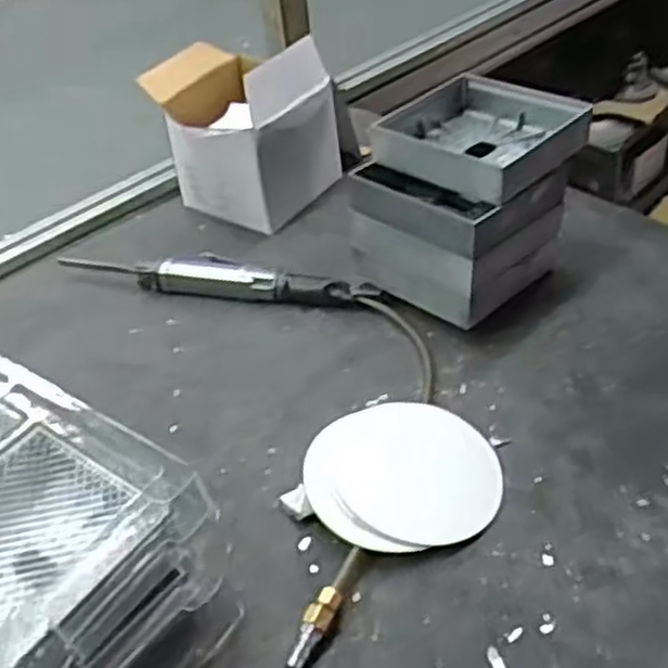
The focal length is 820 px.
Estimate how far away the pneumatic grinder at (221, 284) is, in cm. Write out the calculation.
Edges: (58, 260), (383, 294)
Physical size ≈ 31.5 cm
Apparent size = √((383 − 58)² + (294 − 260)²) = 327 px
Depth = focal length × physical size ÷ apparent size = 820 × 31.5 ÷ 327 = 79.0 cm
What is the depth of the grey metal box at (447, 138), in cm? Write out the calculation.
Edges: (378, 120), (561, 165)
Physical size ≈ 16.4 cm
Apparent size = √((561 − 378)² + (165 − 120)²) = 188 px
Depth = focal length × physical size ÷ apparent size = 820 × 16.4 ÷ 188 = 71.5 cm
